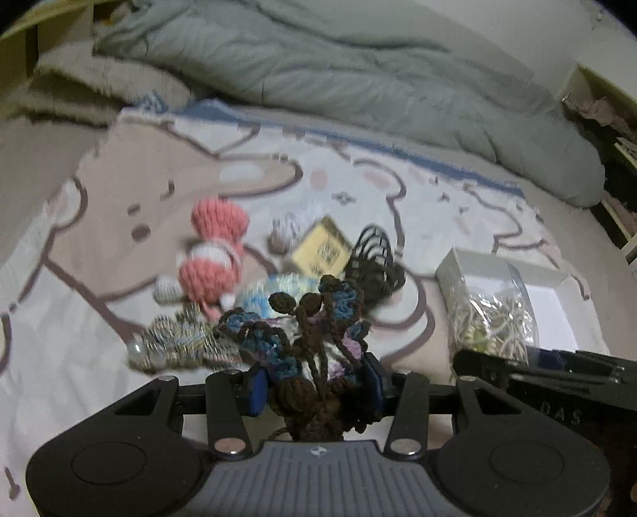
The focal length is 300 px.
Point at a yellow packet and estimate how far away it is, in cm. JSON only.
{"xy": [323, 252], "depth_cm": 30.7}
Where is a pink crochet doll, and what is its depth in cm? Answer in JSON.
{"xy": [211, 270], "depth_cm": 25.8}
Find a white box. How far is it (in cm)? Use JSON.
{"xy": [560, 311], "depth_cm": 41.7}
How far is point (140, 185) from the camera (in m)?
0.349
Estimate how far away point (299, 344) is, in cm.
12.8
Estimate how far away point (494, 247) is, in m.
0.468
